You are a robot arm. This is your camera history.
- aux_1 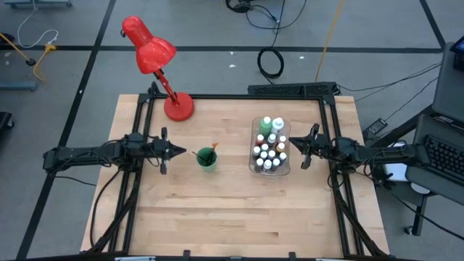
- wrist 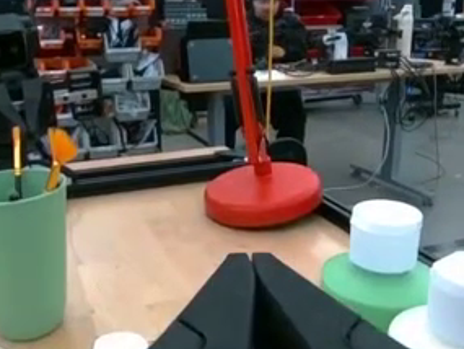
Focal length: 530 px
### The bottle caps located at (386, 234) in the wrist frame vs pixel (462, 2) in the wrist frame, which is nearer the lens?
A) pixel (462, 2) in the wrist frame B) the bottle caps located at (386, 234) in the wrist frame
B)

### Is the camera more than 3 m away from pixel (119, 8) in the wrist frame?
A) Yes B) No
B)

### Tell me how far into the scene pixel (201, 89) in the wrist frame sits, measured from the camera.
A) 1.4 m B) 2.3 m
B)

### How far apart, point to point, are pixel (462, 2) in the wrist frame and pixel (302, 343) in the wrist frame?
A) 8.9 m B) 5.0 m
B)

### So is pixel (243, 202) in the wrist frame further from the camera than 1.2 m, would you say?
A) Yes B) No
B)

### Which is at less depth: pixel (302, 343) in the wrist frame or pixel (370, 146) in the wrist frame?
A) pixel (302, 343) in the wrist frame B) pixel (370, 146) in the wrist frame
A)

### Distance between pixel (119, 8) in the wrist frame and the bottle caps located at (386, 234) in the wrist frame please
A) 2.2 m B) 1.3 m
A)

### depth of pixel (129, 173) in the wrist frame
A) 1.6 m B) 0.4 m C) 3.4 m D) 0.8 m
D)

